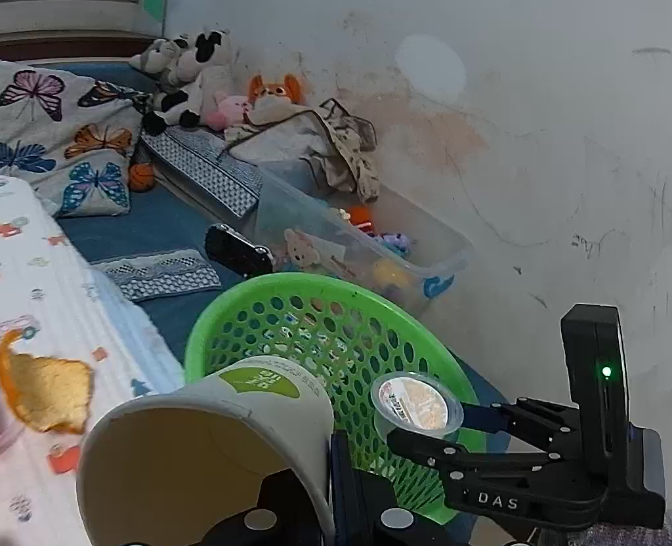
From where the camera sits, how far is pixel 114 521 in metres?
0.09

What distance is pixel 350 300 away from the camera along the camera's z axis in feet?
1.41

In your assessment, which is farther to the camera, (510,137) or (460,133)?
(460,133)

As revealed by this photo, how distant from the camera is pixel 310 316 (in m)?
0.43

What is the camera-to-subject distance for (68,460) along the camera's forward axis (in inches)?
6.97

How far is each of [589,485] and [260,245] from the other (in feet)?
2.63

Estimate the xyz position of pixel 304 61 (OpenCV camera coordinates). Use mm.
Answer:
(-82, -617, 1055)

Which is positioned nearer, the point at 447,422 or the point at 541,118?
the point at 447,422

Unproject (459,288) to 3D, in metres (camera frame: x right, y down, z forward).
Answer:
(0.297, 0.031, 0.949)

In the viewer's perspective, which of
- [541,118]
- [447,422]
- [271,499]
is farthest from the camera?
[541,118]

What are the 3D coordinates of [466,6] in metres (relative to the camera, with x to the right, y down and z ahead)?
(0.305, -0.639, 0.766)

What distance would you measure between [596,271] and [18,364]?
0.94 meters

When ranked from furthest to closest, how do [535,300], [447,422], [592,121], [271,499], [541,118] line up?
[535,300] > [541,118] > [592,121] > [447,422] > [271,499]

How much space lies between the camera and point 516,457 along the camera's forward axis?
18.8 centimetres

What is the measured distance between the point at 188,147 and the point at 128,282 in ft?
1.66

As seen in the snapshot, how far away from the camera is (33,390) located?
0.600ft

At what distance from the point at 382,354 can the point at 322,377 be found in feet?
0.27

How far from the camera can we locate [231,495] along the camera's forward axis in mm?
128

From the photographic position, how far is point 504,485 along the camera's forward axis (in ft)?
0.55

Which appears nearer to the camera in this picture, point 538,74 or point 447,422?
point 447,422

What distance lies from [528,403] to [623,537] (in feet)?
0.44

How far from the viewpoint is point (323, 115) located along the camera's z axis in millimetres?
1000

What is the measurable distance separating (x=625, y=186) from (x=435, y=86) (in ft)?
1.57
